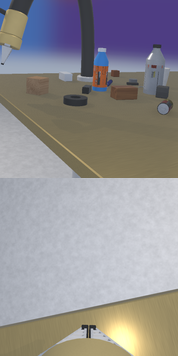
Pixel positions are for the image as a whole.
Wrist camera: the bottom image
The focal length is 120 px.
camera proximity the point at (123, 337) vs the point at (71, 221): point at (123, 337)
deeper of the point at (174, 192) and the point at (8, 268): point at (8, 268)
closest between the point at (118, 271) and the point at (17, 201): point at (118, 271)
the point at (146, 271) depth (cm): 111
